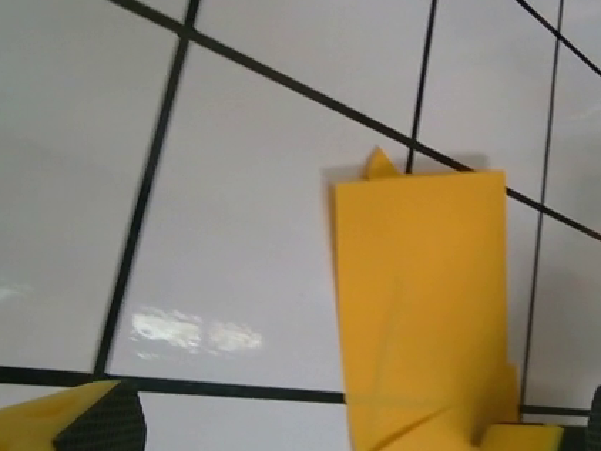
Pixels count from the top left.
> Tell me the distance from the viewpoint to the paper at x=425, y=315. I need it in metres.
Its depth is about 0.224 m.
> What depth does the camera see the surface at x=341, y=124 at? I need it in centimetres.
Around 20.1 cm.
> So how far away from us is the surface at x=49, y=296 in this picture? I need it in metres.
Somewhere near 0.146 m.
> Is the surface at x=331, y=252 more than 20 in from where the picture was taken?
No.
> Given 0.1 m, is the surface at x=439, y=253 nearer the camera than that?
No.
